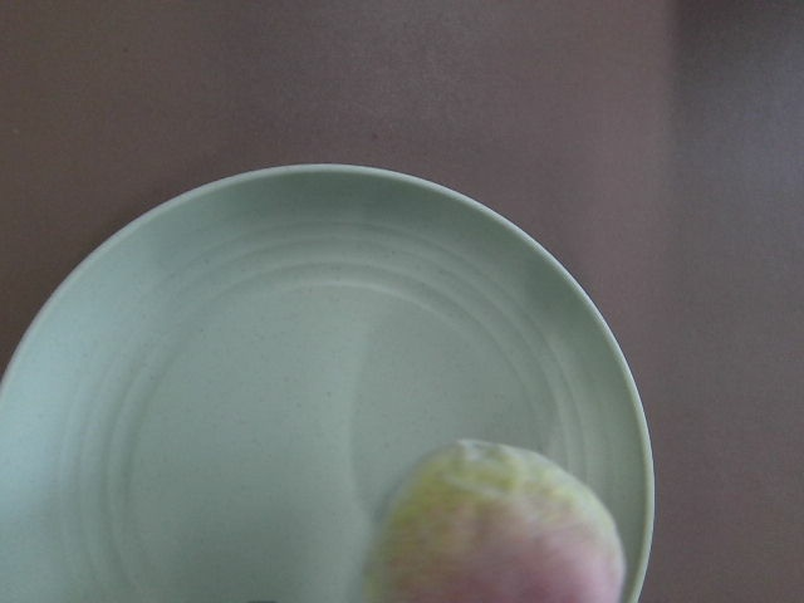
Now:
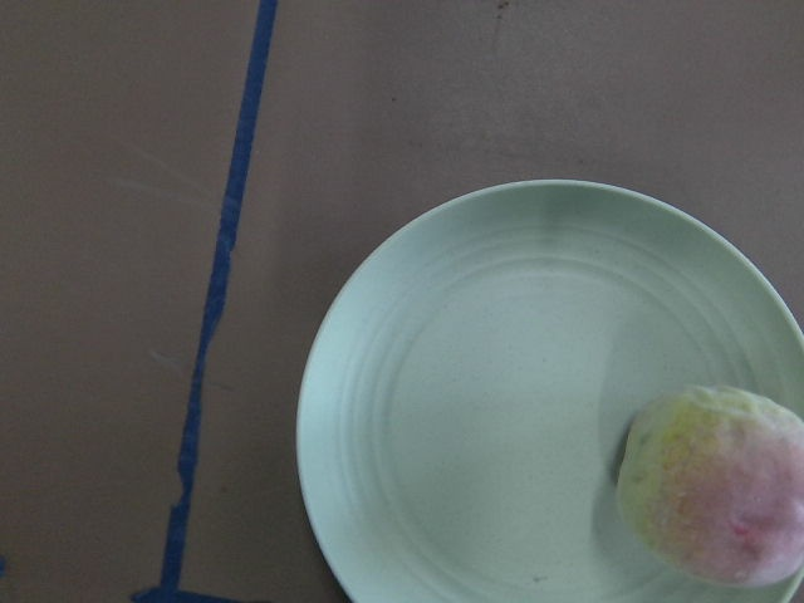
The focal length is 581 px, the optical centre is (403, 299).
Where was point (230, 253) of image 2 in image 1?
out of view
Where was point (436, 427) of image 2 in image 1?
[196, 485]
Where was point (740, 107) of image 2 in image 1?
[564, 73]
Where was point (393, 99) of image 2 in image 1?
[129, 50]
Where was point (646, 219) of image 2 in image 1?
[446, 215]
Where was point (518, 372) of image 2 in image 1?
[300, 408]
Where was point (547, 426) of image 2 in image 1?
[337, 473]
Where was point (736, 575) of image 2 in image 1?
out of view
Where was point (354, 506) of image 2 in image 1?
[83, 600]
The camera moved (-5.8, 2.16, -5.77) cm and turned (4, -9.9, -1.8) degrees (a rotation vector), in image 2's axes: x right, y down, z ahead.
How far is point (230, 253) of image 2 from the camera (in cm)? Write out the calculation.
Same point in image 1: out of view, so can't triangulate
Estimated depth: about 30.4 cm
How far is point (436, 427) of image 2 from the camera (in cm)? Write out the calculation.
Same point in image 1: (196, 485)
Lens distortion: small
With the camera's turn undone = (196, 485) rotated by (-4, 9.9, 1.8) degrees = (294, 516)
Disparity in x = 294 - 436 = -142 px
Pixels from centre = 294 - 403 = -109 px
Depth = (focal length * move right - pixels from centre * move ahead) / disparity = (581 * (-5.8) - (-109) * (-5.77)) / (-142) = (-3369.8 - 628.93) / (-142) = -3998.73 / (-142) = 28.2 cm
